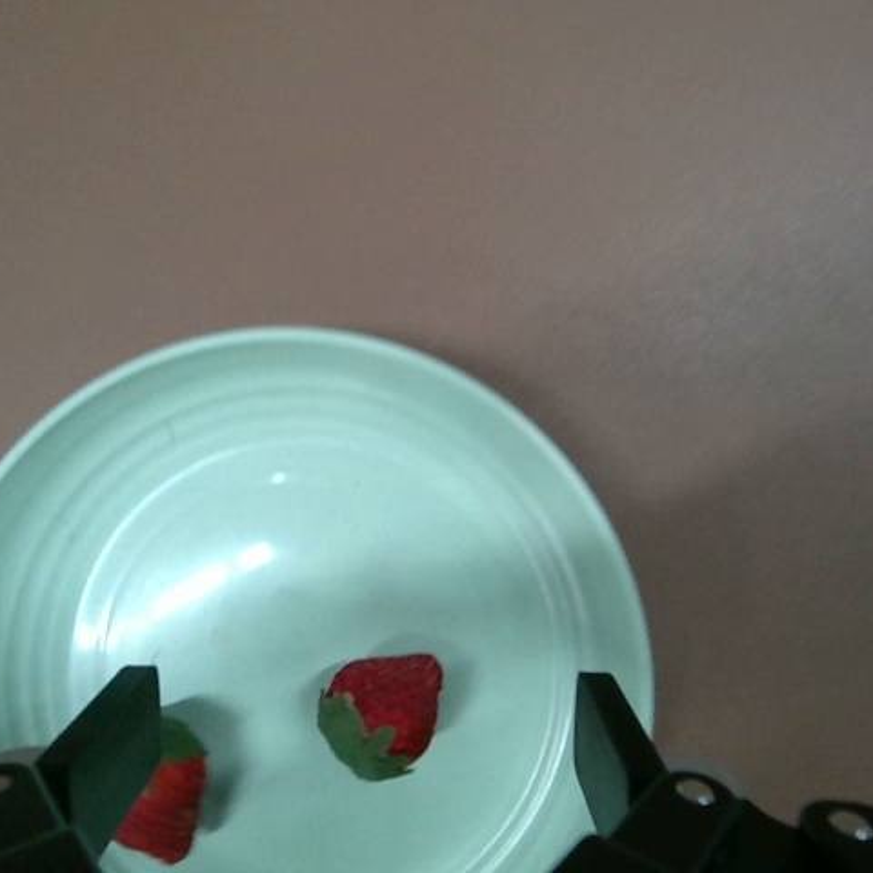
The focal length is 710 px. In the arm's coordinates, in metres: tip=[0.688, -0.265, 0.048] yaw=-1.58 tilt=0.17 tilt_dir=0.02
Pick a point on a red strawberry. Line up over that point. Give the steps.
Red strawberry: pixel (381, 701)
Spot straight below the gripper: (375, 686)
Gap right in the picture ≈ 0.001 m
Gap up in the picture ≈ -0.003 m
Picture right, in the arm's axes = (cos(yaw), sin(yaw)) = (cos(-1.58), sin(-1.58)) = (-0.009, -1.000)
Picture up, in the arm's axes = (-sin(yaw), cos(yaw)) = (1.000, -0.009)
Move = gap right × picture right + gap up × picture up = 0.001 × (-0.009, -1.000) + (-0.003) × (1.000, -0.009) = (-0.003, -0.001) m
Target = tip + move = (0.688, -0.265) + (-0.003, -0.001) = (0.685, -0.266) m
Length of the move = √((-0.003)² + (-0.001)²) = 0.003 m
Lined up before the move (within 0.02 m)? 0.003 < 0.02, so yes
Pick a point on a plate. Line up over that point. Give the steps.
Plate: pixel (259, 508)
Spot straight below the gripper: (375, 686)
Gap right in the picture ≈ -0.035 m
Gap up in the picture ≈ 0.048 m
Picture right, in the arm's axes = (cos(yaw), sin(yaw)) = (cos(-1.58), sin(-1.58)) = (-0.009, -1.000)
Picture up, in the arm's axes = (-sin(yaw), cos(yaw)) = (1.000, -0.009)
Move = gap right × picture right + gap up × picture up = -0.035 × (-0.009, -1.000) + 0.048 × (1.000, -0.009) = (0.048, 0.035) m
Target = tip + move = (0.688, -0.265) + (0.048, 0.035) = (0.736, -0.230) m
Length of the move = √(0.048² + 0.035²) = 0.059 m
Lined up before the move (within 0.02 m)? 0.059 ≥ 0.02, so no
